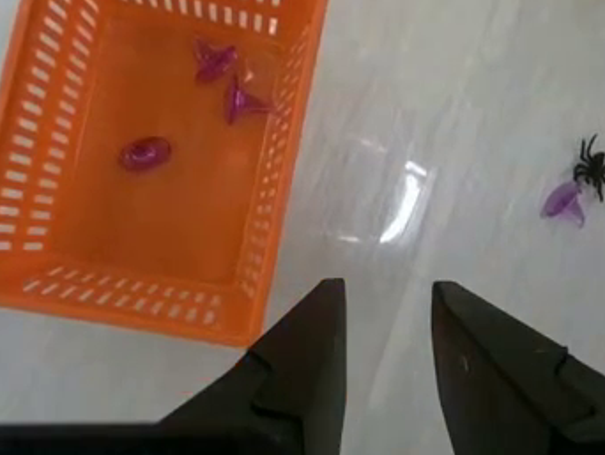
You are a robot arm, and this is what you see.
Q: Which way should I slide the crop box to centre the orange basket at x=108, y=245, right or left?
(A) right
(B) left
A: B
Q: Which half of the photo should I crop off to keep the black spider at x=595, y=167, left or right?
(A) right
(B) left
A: B
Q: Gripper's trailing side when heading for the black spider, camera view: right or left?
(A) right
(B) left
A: B
